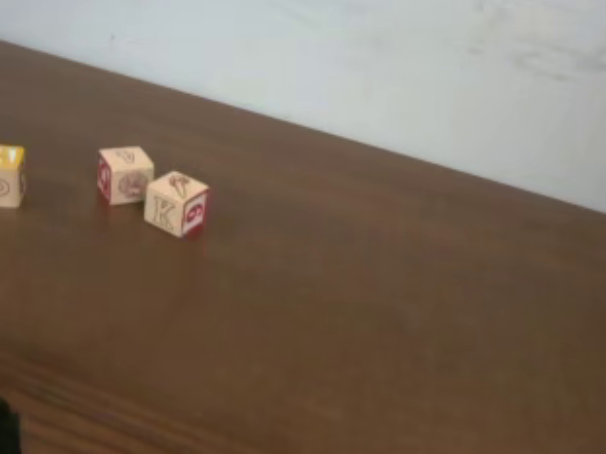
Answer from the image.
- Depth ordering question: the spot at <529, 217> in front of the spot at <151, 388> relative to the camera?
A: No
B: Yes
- A
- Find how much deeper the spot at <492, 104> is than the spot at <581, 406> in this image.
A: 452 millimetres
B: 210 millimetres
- B
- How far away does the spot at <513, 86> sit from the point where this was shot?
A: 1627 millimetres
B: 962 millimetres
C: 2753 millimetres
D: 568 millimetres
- D
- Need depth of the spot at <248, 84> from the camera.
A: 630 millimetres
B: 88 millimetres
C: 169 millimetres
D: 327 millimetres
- A
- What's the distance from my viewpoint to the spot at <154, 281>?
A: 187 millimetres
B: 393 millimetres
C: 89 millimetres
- B
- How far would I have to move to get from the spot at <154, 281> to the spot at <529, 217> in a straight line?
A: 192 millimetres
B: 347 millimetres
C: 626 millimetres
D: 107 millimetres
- B
